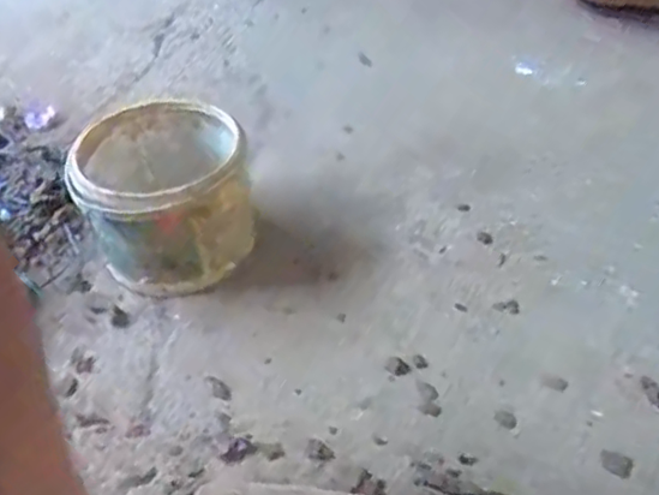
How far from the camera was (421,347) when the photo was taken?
69.8 centimetres

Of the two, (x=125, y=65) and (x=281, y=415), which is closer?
(x=281, y=415)

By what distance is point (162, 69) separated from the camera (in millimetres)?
1146

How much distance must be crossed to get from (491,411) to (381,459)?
0.378 ft

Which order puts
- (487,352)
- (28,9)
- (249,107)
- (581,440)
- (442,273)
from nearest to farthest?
(581,440)
(487,352)
(442,273)
(249,107)
(28,9)

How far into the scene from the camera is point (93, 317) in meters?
0.743

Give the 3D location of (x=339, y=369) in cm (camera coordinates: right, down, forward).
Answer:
(0.9, 11.9, 68.9)

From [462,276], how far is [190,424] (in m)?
0.323

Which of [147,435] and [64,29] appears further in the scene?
[64,29]

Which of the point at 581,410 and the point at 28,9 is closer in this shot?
the point at 581,410

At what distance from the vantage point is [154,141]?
807 millimetres

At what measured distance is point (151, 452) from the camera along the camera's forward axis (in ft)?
2.076

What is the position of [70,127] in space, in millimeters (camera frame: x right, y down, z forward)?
(-379, -175, 1029)

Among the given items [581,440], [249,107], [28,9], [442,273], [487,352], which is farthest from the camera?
[28,9]

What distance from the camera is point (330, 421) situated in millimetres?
644

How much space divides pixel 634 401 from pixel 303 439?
0.306 meters

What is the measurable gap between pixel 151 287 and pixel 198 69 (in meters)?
0.527

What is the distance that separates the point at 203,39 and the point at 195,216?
56.1 centimetres

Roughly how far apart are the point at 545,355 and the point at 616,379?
6.8 cm

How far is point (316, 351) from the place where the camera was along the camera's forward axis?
70.7 centimetres

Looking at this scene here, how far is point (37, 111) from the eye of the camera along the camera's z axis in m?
1.025

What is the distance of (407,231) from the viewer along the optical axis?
0.864 meters

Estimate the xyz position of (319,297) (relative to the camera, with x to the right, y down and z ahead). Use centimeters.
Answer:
(-1.1, 5.5, 77.0)
